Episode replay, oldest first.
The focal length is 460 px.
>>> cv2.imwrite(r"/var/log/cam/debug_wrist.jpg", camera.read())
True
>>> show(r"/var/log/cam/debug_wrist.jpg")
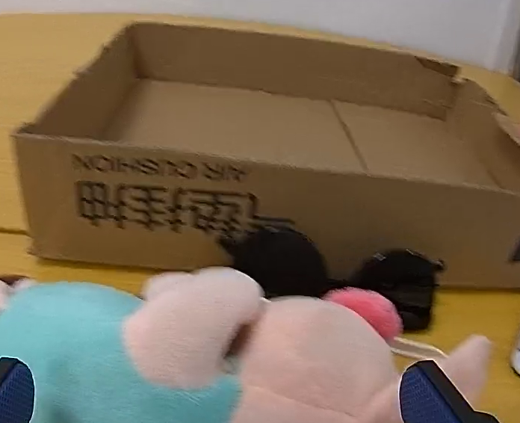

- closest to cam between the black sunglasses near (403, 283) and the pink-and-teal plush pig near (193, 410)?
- the pink-and-teal plush pig
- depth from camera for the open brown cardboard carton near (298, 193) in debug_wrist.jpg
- around 10.1 inches
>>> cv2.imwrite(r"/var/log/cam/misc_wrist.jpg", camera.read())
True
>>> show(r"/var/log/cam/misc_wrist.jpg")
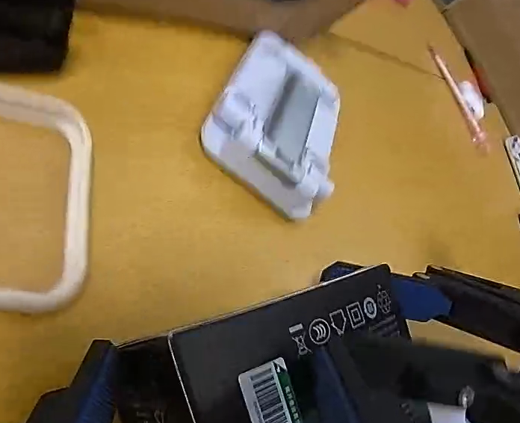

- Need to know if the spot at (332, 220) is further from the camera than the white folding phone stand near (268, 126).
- yes
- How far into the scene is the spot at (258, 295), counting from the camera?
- around 7.3 inches
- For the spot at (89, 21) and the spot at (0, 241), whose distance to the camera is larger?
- the spot at (89, 21)
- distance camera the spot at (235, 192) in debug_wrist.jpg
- around 10.0 inches
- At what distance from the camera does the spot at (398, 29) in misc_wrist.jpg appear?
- around 18.6 inches
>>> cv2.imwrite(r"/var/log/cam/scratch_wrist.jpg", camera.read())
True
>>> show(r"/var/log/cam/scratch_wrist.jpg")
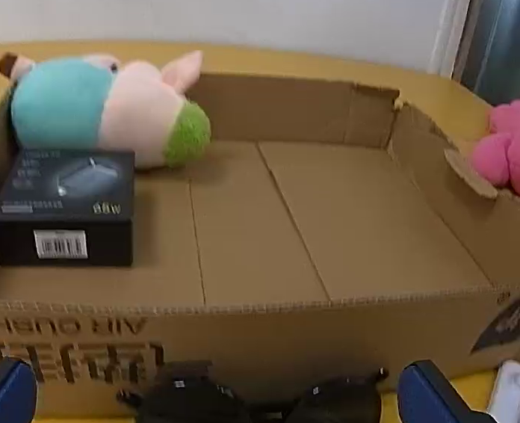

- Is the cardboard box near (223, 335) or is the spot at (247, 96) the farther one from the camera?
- the spot at (247, 96)
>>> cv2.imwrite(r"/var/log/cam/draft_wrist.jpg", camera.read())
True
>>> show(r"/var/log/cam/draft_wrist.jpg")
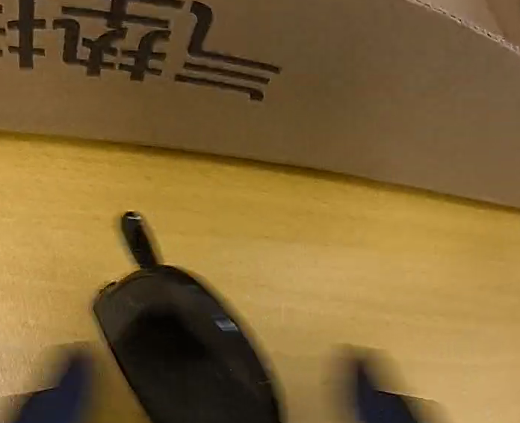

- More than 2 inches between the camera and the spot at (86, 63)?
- yes
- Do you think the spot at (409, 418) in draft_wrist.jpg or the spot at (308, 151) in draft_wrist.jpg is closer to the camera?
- the spot at (409, 418) in draft_wrist.jpg
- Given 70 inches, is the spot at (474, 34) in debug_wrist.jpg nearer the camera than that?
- yes
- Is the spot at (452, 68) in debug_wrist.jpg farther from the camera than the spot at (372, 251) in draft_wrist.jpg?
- yes
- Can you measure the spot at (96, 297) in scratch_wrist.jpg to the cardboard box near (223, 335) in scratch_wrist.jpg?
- around 5.0 inches
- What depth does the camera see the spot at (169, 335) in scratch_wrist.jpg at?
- around 7.7 inches
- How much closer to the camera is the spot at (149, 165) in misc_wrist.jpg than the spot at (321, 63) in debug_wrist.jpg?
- 15.1 inches
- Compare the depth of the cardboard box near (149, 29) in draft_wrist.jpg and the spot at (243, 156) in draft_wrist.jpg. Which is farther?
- the spot at (243, 156) in draft_wrist.jpg
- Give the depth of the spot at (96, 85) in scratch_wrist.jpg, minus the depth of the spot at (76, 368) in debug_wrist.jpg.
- 9.8 inches
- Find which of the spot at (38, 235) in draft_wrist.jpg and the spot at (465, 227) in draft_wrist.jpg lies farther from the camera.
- the spot at (465, 227) in draft_wrist.jpg
